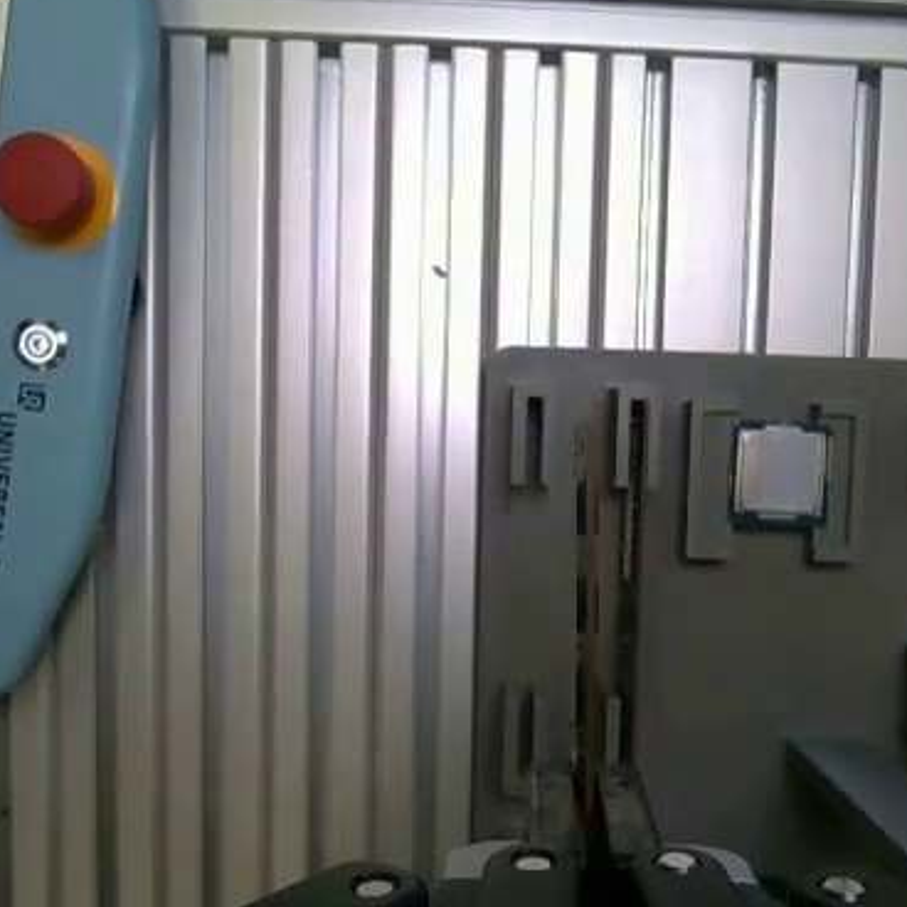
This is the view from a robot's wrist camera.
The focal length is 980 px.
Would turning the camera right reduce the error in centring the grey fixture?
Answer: yes
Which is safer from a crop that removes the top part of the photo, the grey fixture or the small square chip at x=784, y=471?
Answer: the grey fixture
